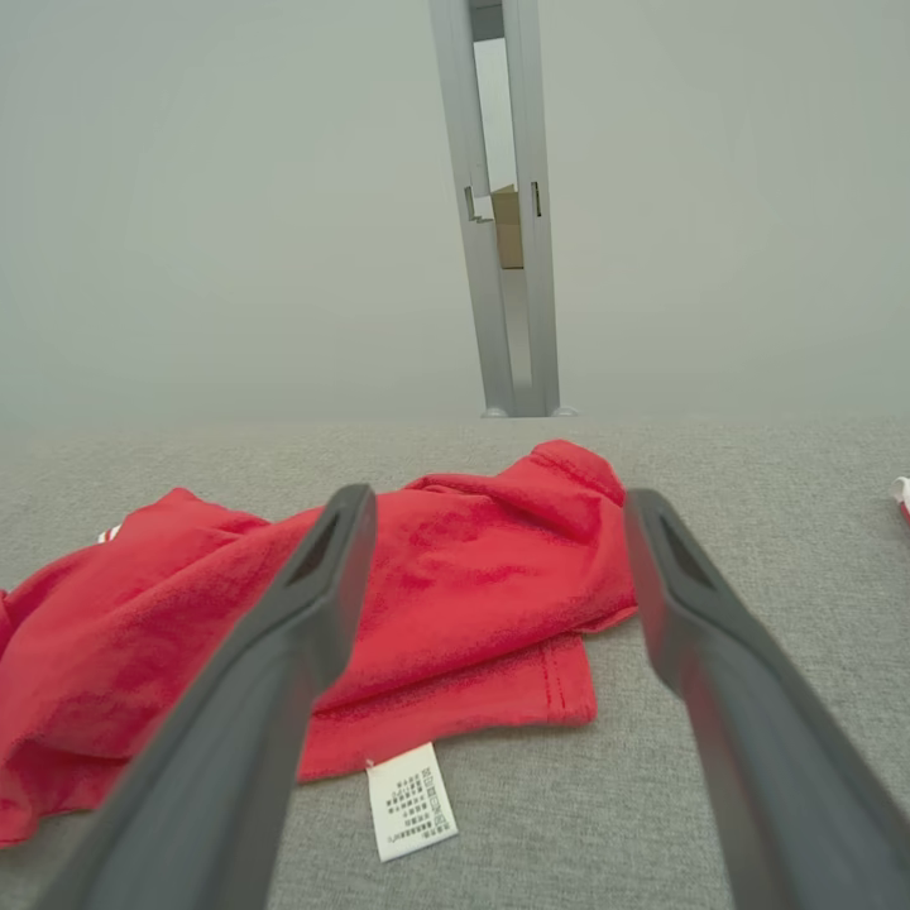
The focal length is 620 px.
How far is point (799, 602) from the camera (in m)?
0.262
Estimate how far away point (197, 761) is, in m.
0.062
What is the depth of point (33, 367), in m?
0.906
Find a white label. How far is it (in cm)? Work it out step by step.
Location: (411, 810)
Edges: (393, 759), (420, 848)
Span in pixels = sqrt((420 - 393)**2 + (848 - 759)**2) = 93 px
Physical span ~ 3.0 cm
Distance from the camera = focal length * physical span / span in pixels = 620 * 3.0 / 93 = 20.0 cm
